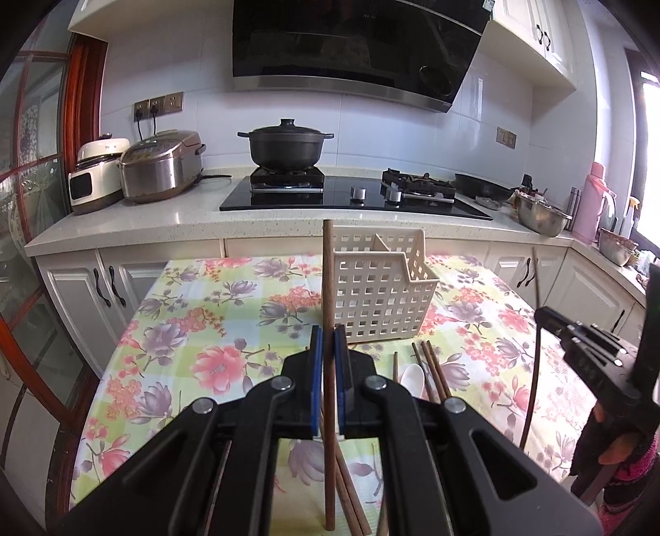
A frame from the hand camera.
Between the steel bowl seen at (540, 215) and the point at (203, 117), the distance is 52.8 inches.
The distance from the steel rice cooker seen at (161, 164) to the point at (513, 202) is 58.0 inches.
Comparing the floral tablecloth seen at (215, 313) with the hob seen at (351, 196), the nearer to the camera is the floral tablecloth.
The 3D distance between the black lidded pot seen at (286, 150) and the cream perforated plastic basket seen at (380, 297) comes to 20.7 inches.
